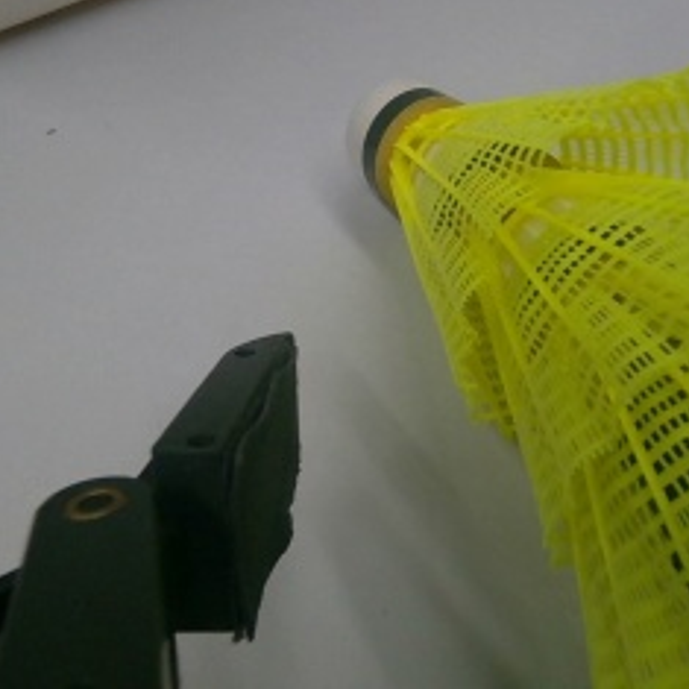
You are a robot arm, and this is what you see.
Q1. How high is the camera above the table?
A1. ~0.113 m.

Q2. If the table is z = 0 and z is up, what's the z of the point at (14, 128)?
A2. ~0.000 m.

